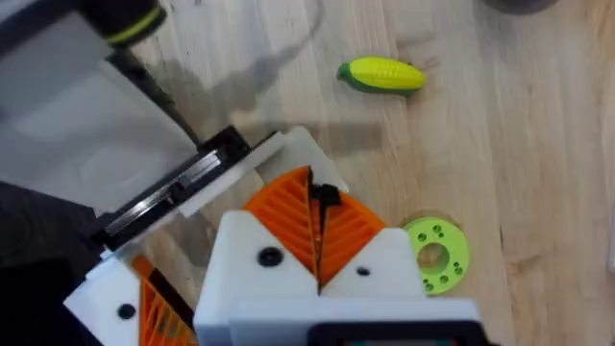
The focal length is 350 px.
Question: In this picture, how far from the camera is the vegetable? [centimeters] Answer in a sentence.
Answer: That's 36 cm.

Question: In this picture, how far from the camera is the counter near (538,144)? [centimeters] Answer in a sentence.
Answer: That's 41 cm.

Question: Between the counter and the vegetable near (381,73), how far is it? [centimeters] Tell me briefly.
Answer: Estimated: 21 cm.

Question: How wide is the vegetable, so I know how far to open the claw? [centimeters] Tell me briefly.
Answer: Just about 4 cm.

Question: The vegetable: how long? [centimeters] Tell me briefly.
Answer: Somewhere around 9 cm.

